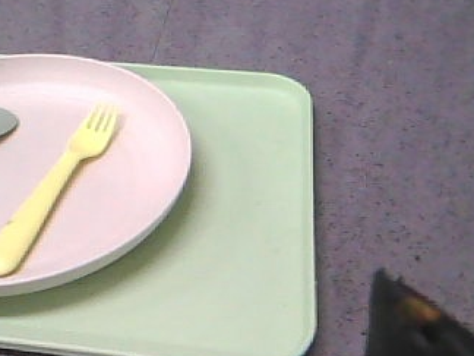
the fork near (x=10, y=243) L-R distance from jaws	Left 3.4in
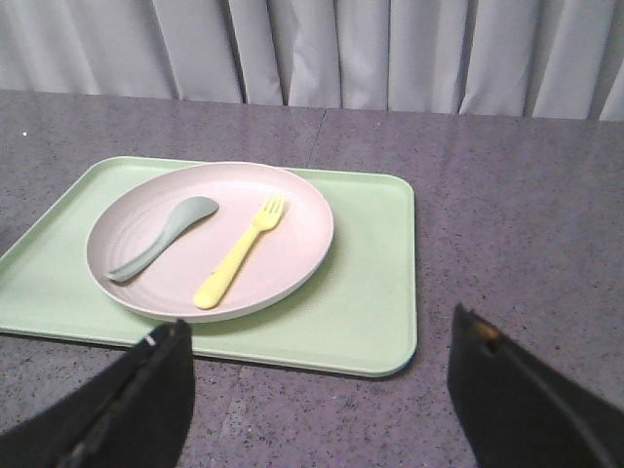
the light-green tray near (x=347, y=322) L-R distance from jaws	Right 1.0in
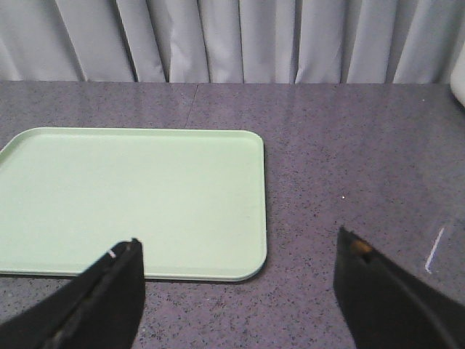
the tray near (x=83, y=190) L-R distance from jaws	Left 7.6in
